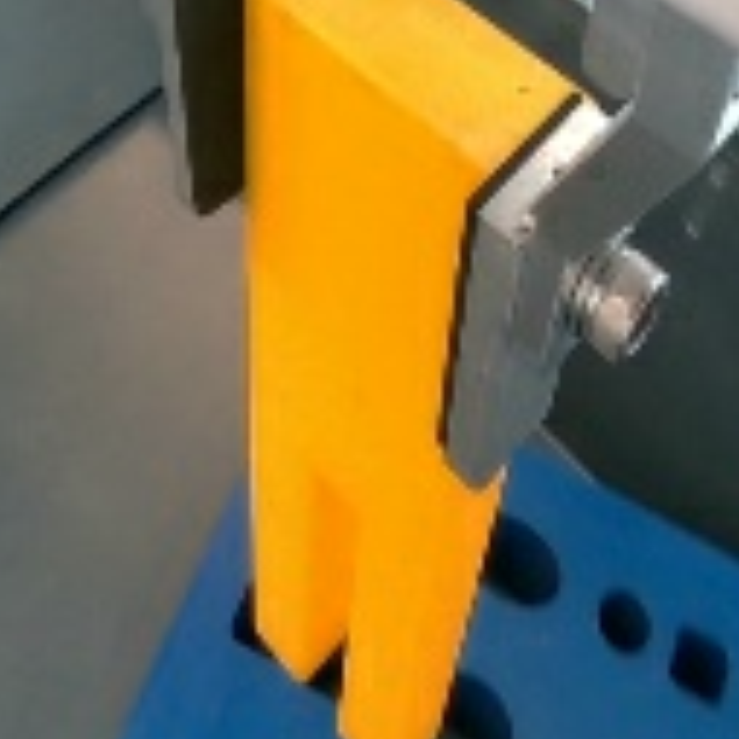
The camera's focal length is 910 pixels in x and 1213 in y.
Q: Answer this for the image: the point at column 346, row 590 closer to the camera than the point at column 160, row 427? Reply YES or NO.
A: YES
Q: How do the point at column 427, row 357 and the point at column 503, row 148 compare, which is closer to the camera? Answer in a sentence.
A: It's the point at column 503, row 148.
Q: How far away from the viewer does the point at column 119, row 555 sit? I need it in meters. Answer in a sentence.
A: It's about 0.436 metres away.
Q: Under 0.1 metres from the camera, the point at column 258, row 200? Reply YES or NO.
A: NO
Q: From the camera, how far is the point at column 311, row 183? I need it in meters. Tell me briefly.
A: Approximately 0.148 metres.
